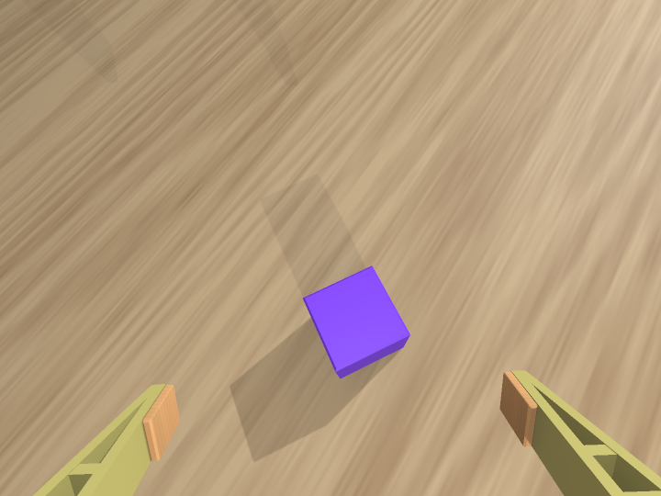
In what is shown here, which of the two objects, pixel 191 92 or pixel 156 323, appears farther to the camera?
pixel 191 92

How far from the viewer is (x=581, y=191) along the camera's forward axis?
9.68 inches

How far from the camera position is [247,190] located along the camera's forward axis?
0.882 feet

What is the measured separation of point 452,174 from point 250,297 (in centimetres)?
16.1

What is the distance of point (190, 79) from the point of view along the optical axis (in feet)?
1.052

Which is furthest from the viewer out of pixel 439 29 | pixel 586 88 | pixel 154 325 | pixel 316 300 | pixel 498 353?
pixel 439 29

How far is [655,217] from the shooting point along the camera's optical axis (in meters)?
0.234

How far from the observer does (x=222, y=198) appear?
26.8cm

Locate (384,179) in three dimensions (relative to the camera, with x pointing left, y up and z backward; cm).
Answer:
(-3.8, 4.8, -26.3)

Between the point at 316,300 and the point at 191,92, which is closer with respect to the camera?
the point at 316,300

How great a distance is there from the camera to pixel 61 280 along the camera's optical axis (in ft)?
0.826

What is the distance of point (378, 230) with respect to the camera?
247 millimetres

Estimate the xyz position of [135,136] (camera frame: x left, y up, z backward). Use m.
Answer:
(0.157, 0.090, -0.299)

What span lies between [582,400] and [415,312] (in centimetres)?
9.6

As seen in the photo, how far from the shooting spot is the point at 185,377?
219 millimetres

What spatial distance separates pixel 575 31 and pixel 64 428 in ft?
1.511

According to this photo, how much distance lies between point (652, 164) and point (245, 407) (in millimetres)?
304

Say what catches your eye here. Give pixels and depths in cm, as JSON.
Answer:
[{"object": "cube", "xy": [356, 321], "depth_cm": 18.3}]
